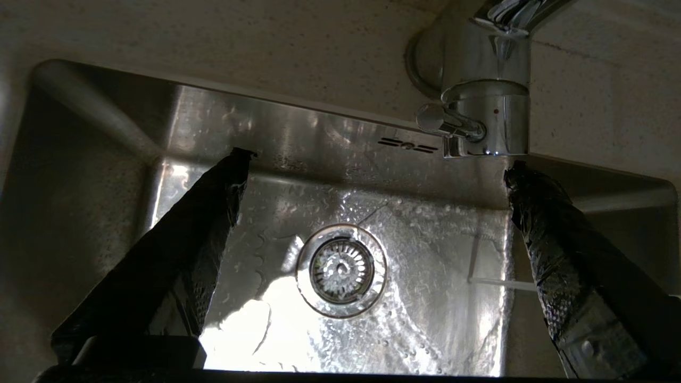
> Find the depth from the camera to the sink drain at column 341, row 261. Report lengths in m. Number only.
0.440
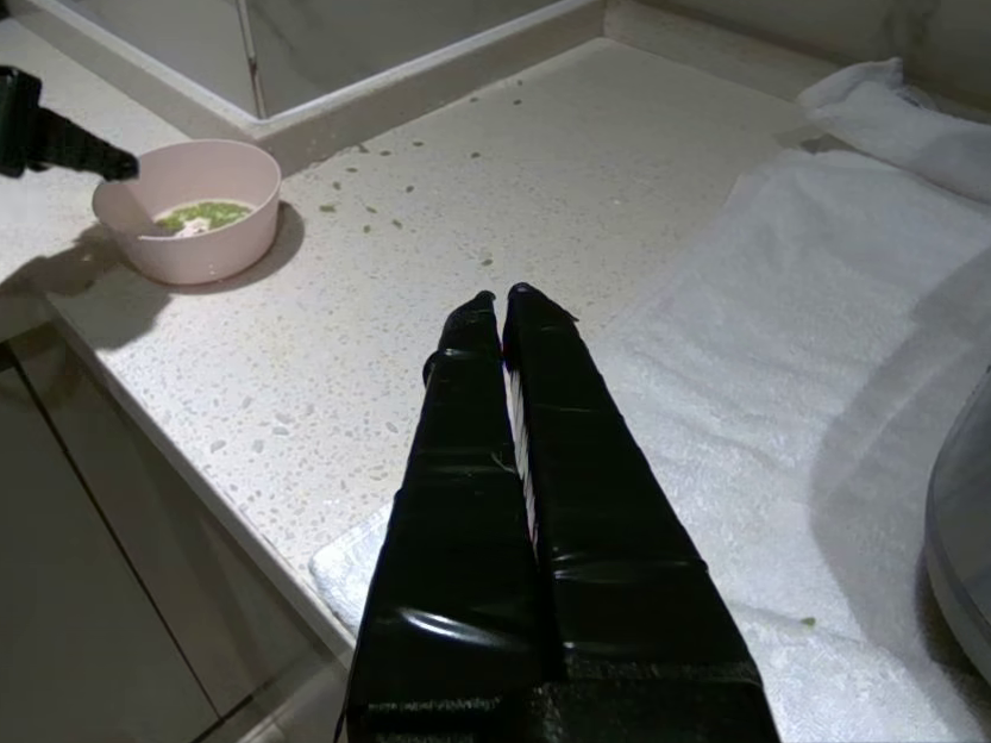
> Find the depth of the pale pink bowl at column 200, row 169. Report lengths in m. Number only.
0.557
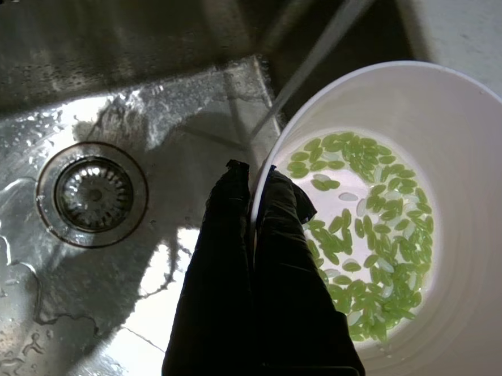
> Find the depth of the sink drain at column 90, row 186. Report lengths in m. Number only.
0.407
